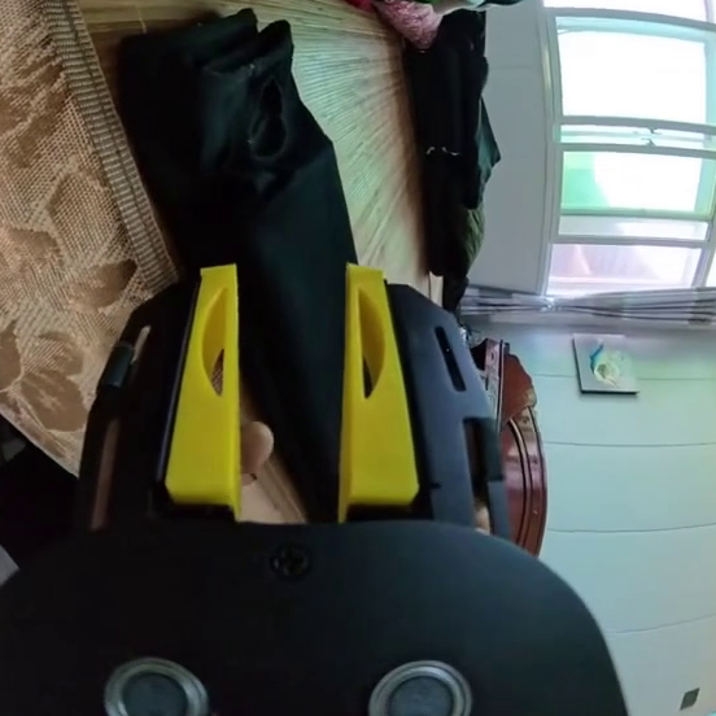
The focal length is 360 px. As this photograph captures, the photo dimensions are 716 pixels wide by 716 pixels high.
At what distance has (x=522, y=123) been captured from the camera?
207.1cm

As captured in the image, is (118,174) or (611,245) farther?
(611,245)

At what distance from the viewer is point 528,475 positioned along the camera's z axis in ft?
7.336

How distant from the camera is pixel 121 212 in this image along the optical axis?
5.42 inches

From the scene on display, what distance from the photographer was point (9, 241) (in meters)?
0.117

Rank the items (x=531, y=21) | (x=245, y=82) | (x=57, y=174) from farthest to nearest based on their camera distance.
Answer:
1. (x=531, y=21)
2. (x=245, y=82)
3. (x=57, y=174)

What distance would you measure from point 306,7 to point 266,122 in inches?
8.66

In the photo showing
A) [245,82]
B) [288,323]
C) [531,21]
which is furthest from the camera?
[531,21]

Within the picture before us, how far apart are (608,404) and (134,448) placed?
3092 mm

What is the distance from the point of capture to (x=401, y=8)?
380mm

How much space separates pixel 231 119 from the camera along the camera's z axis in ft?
0.531

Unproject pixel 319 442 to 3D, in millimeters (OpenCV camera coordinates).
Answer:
(-33, 79, 337)

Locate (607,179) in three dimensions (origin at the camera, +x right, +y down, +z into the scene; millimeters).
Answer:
(1944, -1189, 2223)

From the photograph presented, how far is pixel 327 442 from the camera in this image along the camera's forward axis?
13.52 inches

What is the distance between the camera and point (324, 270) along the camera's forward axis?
0.286m

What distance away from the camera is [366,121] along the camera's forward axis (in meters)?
0.442

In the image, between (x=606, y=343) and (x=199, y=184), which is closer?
(x=199, y=184)

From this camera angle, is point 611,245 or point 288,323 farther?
point 611,245

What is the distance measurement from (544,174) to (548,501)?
216.7cm

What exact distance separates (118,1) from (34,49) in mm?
54

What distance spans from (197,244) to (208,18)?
0.153m

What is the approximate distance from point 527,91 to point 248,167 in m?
2.668

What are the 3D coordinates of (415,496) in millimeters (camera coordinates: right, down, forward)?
(12, 27, 72)
